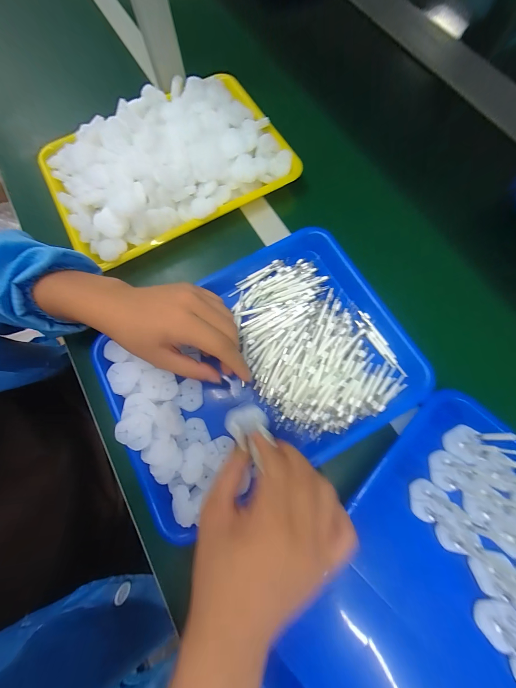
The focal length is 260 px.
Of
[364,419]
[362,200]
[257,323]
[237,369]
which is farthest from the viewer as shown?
[362,200]

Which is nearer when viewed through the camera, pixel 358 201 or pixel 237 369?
pixel 237 369

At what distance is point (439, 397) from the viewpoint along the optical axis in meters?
0.283

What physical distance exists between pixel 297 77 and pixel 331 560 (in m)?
0.900

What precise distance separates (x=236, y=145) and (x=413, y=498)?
47.6 cm

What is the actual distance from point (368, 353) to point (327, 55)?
0.753m

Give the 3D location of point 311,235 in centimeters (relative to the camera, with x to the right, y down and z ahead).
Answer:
(7.0, -14.2, 33.8)

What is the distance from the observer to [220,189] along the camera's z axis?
353mm

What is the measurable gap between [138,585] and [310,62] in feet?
3.347

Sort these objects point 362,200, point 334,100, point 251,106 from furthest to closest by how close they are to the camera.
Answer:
1. point 362,200
2. point 334,100
3. point 251,106

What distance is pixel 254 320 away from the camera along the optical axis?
1.060 ft

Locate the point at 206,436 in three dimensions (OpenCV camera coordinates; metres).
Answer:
(-0.058, 0.103, 0.292)

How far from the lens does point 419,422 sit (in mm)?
287

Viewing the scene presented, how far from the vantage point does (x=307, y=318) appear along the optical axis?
0.312m

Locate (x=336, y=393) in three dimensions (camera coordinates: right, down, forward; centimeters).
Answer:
(8.7, 5.5, 29.1)

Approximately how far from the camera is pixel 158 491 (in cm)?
27.1

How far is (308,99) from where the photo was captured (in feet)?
2.260

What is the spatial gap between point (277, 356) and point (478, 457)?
229 mm

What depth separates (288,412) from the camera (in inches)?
11.44

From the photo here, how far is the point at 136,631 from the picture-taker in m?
0.291

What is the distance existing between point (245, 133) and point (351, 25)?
544mm

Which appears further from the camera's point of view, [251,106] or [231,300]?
[251,106]

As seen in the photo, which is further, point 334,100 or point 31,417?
point 334,100
